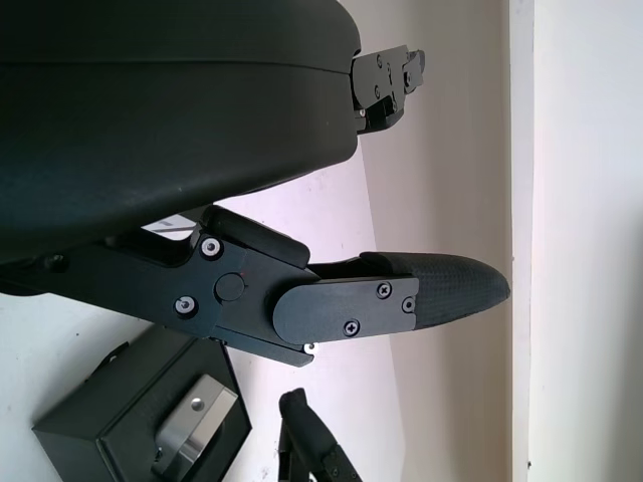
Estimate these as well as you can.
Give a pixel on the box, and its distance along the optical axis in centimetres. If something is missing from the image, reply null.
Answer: 94,428, 14.7 centimetres
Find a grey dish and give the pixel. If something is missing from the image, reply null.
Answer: null
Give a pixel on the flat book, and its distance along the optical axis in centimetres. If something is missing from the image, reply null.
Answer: null
